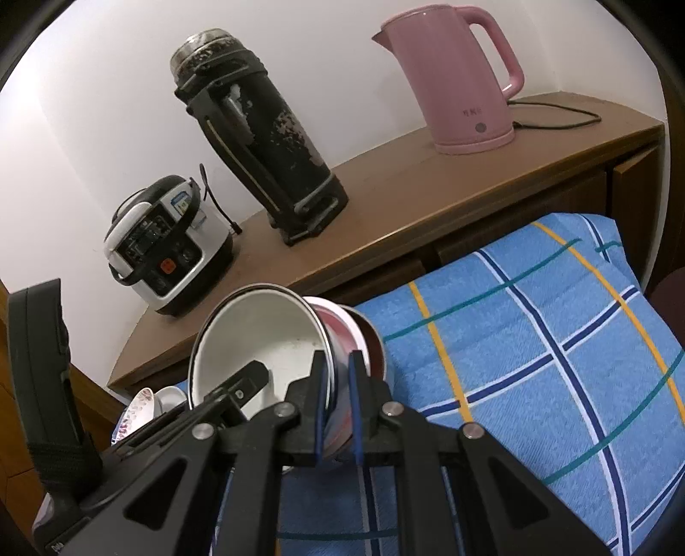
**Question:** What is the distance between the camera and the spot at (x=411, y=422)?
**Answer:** I'd say 0.073 metres.

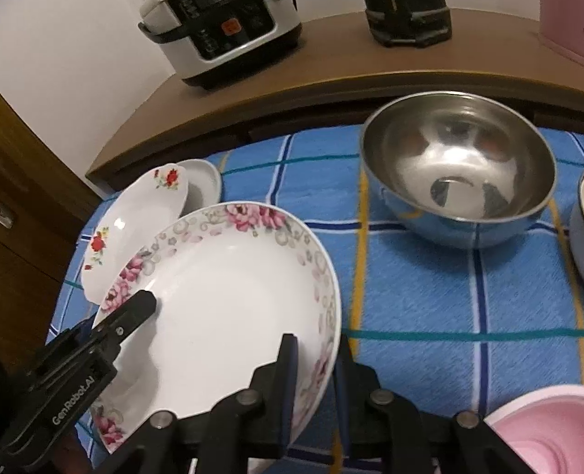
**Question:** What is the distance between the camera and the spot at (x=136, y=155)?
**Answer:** I'd say 0.401 metres.

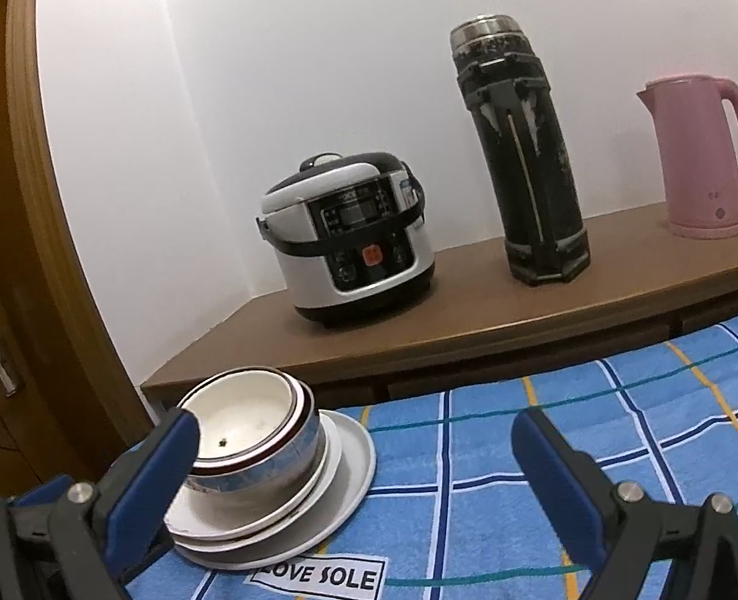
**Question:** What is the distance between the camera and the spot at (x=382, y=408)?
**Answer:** I'd say 0.370 metres.

